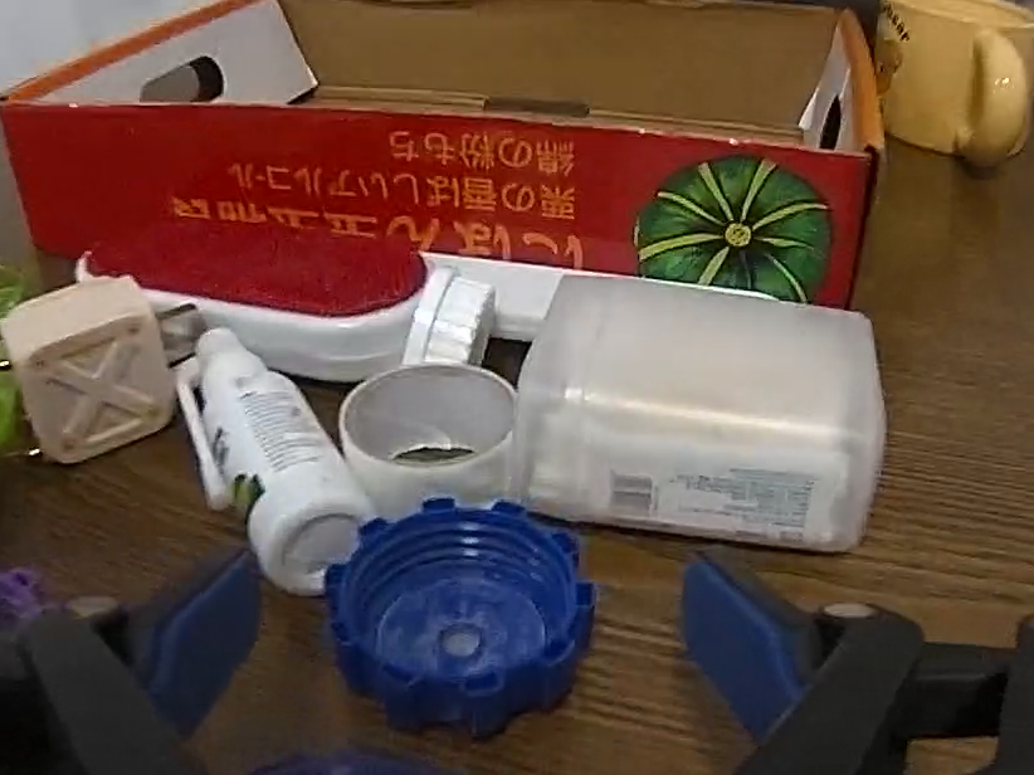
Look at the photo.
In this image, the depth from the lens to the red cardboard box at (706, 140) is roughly 25.7 cm.
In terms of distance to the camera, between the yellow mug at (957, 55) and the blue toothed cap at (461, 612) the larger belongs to the yellow mug.
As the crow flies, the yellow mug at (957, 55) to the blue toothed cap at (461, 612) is 39.4 cm.
